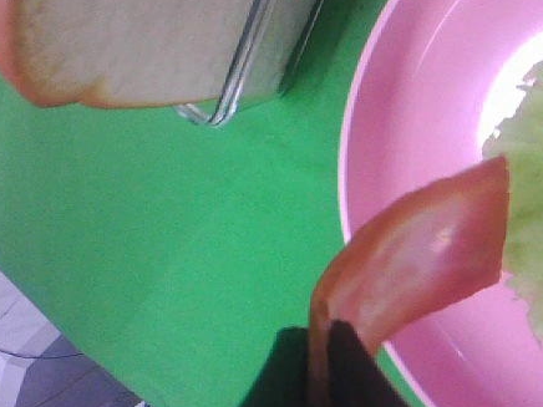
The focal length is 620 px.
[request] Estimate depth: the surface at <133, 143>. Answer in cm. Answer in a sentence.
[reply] In this image, the depth of the surface at <133, 143> is roughly 31.2cm.
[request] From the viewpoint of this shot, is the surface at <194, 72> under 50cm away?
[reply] yes
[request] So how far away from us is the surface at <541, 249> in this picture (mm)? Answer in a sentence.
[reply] Along the camera's viewing axis, the surface at <541, 249> is 184mm out.
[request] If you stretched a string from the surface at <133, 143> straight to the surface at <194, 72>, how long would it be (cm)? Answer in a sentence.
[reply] The distance of the surface at <133, 143> from the surface at <194, 72> is about 12.3cm.
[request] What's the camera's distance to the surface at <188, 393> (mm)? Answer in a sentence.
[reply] In this image, the depth of the surface at <188, 393> is roughly 331mm.
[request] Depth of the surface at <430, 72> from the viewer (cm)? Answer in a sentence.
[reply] In this image, the depth of the surface at <430, 72> is roughly 20.8cm.
